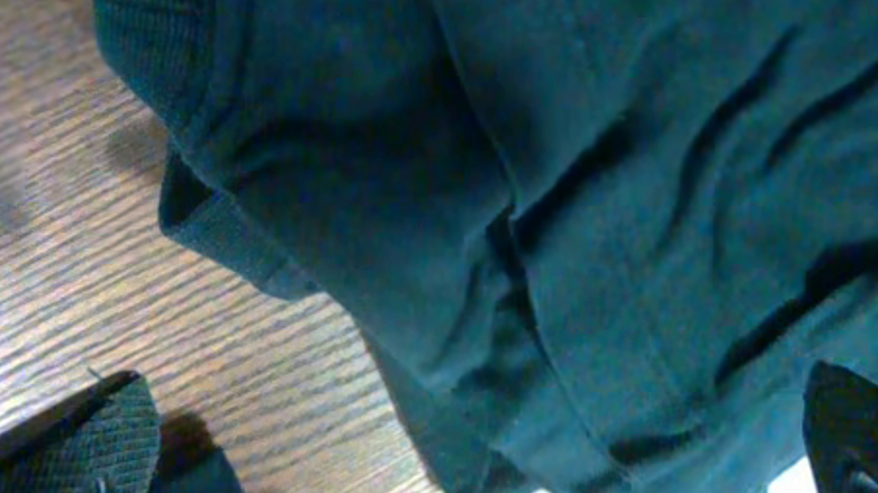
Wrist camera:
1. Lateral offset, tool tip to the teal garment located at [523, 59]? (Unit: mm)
right by 12
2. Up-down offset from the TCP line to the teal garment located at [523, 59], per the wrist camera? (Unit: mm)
up by 43
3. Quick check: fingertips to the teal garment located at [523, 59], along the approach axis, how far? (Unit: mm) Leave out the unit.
42
